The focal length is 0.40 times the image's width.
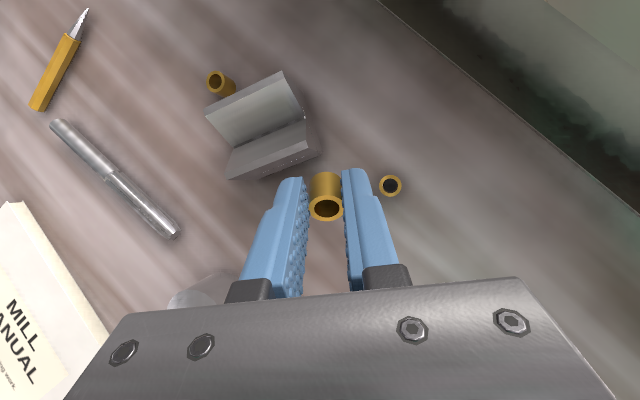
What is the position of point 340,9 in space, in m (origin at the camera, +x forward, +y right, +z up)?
(0.196, 0.015, 0.137)

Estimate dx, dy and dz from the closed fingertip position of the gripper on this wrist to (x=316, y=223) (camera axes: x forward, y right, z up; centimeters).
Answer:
(9.1, -0.5, -2.2)

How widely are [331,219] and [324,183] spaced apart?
0.056 ft

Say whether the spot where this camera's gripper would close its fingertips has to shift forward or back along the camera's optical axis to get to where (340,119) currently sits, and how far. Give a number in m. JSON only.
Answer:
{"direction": "forward", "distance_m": 0.081}

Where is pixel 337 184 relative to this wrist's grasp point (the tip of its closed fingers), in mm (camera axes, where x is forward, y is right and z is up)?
(0, 6, 3)

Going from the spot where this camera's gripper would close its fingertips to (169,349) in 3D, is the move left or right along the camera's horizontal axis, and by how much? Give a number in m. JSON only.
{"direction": "left", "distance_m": 0.028}

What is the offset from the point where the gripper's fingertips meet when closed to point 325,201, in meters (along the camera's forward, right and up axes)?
(0.009, 0.000, -0.005)

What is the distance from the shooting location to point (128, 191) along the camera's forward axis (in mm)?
237

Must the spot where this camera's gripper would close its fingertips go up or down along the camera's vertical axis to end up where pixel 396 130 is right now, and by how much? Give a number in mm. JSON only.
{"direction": "up", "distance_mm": 45}

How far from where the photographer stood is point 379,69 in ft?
0.632

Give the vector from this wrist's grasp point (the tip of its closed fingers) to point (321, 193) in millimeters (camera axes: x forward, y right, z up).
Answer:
(-7, -2, -1)

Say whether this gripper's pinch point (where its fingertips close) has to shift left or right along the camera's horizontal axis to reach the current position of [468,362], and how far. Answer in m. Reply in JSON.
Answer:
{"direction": "right", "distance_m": 0.018}

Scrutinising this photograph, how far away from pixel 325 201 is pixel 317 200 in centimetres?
1.5

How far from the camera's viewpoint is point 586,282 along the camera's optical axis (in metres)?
0.173

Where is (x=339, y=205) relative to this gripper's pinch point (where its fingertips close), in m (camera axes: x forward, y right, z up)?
(-0.004, 0.006, -0.006)

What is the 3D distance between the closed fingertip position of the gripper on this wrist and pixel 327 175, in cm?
0.7

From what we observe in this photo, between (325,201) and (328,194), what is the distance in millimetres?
17

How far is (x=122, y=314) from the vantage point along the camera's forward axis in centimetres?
26.7

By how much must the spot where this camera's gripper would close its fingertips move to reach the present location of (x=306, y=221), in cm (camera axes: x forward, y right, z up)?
(-1.0, -0.8, -1.3)

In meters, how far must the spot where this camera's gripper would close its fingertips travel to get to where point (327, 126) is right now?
0.098
